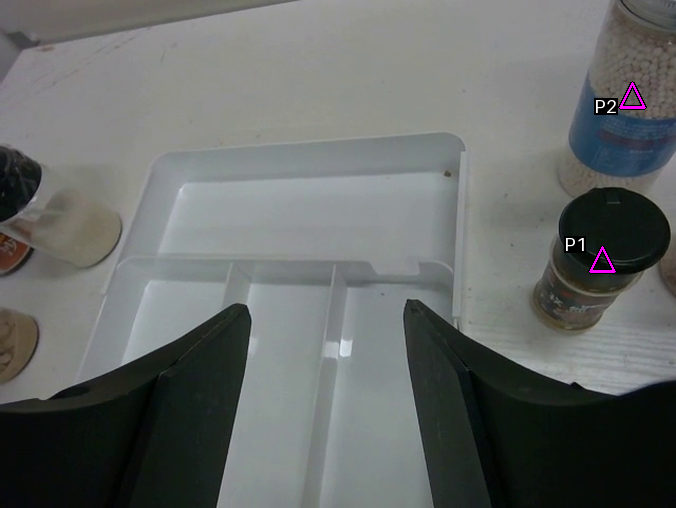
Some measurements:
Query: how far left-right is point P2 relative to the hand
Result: right by 14.8 cm
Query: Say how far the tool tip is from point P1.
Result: around 11.6 cm
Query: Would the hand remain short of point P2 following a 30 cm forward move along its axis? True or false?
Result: false
